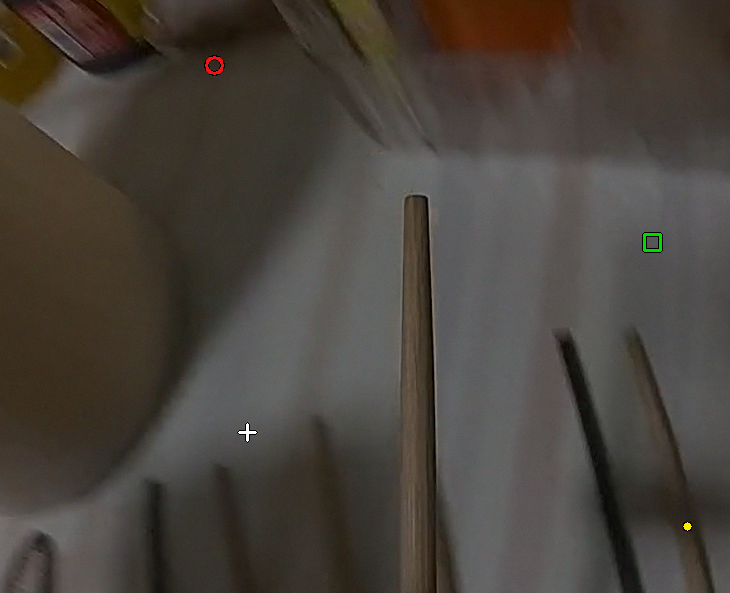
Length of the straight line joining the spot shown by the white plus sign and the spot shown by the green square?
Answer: About 0.160 m.
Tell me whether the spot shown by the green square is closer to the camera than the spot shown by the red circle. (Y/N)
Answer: Y.
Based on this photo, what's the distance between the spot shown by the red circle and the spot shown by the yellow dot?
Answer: About 0.307 m.
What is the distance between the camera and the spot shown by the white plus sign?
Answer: About 0.239 m.
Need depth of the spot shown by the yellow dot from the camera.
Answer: About 0.176 m.
